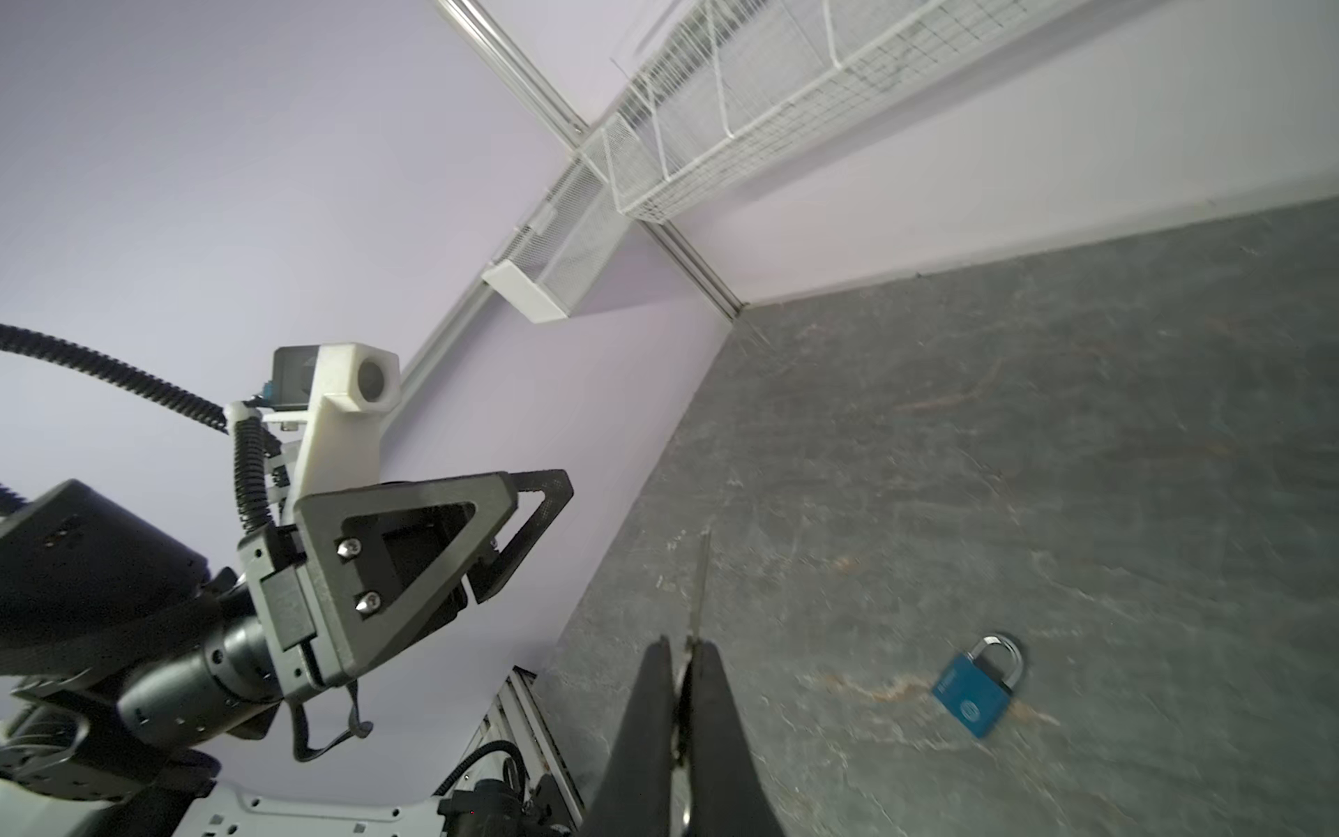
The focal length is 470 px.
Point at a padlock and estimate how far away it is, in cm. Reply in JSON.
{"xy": [969, 692], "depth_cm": 32.5}
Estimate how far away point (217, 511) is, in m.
0.568
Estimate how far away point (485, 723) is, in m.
0.742
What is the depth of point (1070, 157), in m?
0.449
